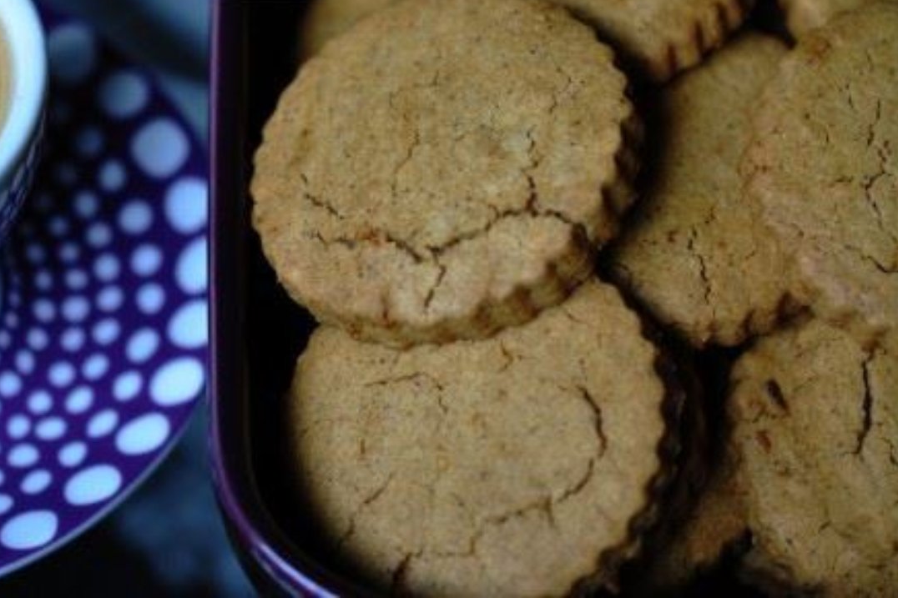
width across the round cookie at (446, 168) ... 61 millimeters.
